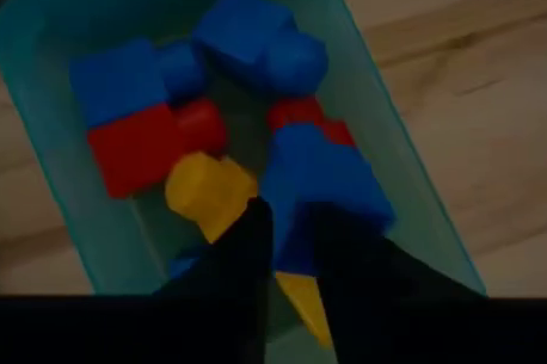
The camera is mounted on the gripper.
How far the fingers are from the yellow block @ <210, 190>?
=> 5.1 cm
